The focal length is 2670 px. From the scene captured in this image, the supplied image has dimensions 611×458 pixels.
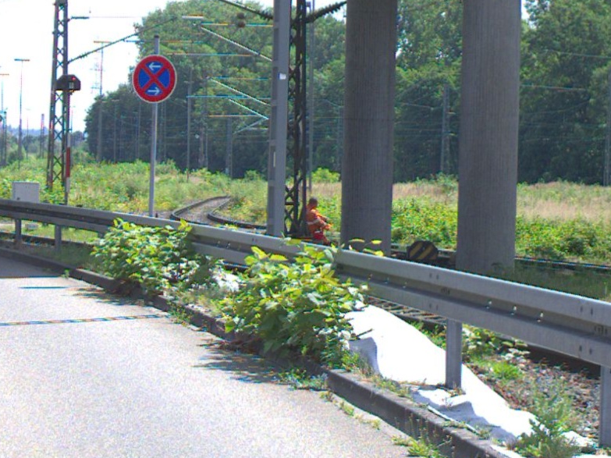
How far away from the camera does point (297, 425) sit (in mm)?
15291

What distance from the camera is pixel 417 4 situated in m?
52.8

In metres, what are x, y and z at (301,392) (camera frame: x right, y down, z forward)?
(-0.03, 1.05, 17.32)

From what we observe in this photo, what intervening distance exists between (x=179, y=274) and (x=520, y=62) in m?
18.6

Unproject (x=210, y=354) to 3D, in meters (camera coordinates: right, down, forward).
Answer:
(-0.74, 0.97, 20.66)

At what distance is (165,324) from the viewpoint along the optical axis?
79.5 feet

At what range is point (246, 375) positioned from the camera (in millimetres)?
18720

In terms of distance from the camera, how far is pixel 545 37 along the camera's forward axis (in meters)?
46.3

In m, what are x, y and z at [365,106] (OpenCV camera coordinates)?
(1.18, -2.40, 52.86)

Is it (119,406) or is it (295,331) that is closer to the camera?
(119,406)

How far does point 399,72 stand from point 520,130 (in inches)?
278

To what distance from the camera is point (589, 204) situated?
219 feet

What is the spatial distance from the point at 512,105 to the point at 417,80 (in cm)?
724

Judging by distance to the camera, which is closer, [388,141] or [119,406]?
[119,406]

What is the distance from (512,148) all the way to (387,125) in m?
7.06

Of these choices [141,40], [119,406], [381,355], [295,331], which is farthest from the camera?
[141,40]

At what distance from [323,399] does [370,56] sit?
1423 inches

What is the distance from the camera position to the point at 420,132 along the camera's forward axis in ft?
174

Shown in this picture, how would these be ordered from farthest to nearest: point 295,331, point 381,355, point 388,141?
1. point 388,141
2. point 295,331
3. point 381,355

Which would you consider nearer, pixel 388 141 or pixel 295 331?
pixel 295 331

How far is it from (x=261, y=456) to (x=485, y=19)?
3283 centimetres

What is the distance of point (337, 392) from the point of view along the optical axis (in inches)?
682

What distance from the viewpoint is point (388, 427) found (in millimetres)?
15252
